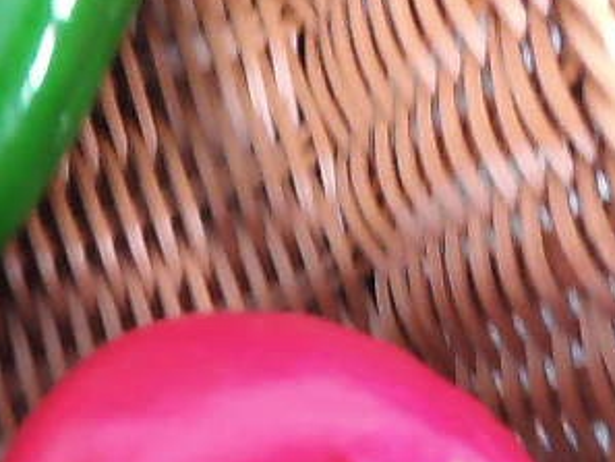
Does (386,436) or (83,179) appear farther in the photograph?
(83,179)

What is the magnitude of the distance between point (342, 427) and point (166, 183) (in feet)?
0.285

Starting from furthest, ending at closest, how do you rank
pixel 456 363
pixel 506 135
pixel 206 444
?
1. pixel 456 363
2. pixel 506 135
3. pixel 206 444

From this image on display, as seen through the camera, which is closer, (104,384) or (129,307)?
(104,384)

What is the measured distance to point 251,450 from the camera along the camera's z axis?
8.8cm

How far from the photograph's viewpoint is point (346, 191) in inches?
6.62

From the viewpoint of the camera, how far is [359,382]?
0.096 m

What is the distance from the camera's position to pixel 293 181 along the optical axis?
0.559ft

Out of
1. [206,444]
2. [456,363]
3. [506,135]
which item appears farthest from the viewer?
[456,363]

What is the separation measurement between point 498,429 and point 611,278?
3.5cm

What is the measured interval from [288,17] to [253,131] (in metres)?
0.021

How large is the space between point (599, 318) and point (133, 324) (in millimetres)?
79

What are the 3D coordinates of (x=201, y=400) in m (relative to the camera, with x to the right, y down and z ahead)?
(-0.010, 0.017, 0.092)

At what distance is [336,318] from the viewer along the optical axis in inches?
6.64

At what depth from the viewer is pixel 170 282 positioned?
16.5cm

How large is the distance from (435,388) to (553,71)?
49 millimetres

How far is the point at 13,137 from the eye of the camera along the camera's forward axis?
0.140 meters

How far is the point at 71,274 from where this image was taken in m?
0.164

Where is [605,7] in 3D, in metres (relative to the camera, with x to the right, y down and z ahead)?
(0.037, -0.028, 0.122)

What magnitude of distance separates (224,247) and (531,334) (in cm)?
5.6

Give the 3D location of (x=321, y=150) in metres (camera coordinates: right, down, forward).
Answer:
(0.003, -0.014, 0.170)

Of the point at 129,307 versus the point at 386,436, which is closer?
the point at 386,436

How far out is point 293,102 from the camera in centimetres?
17.1
